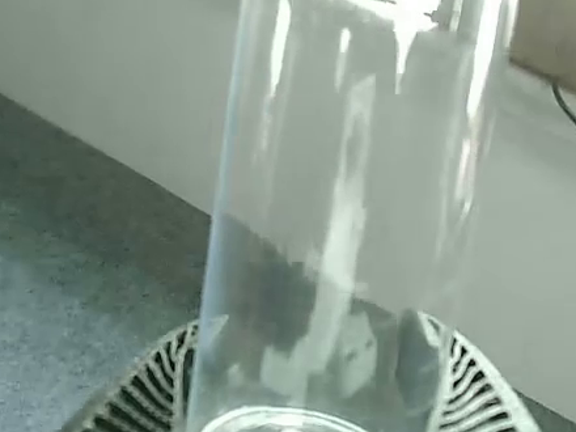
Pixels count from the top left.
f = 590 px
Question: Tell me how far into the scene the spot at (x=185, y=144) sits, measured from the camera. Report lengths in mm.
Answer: Roughly 579mm

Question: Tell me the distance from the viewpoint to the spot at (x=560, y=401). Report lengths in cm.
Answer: Roughly 48.7cm

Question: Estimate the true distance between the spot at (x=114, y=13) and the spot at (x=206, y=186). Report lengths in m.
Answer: Roughly 0.179m

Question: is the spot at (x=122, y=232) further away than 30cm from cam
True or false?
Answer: True

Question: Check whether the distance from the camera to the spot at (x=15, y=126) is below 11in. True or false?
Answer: False

